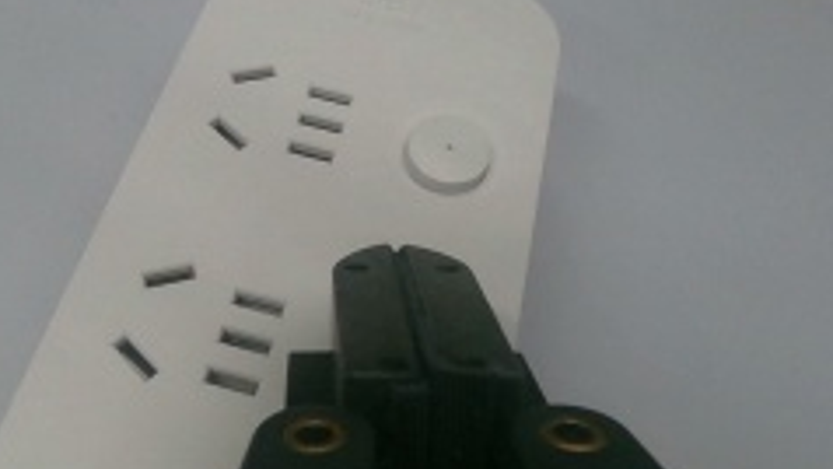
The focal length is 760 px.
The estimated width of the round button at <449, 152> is 1.5 cm.
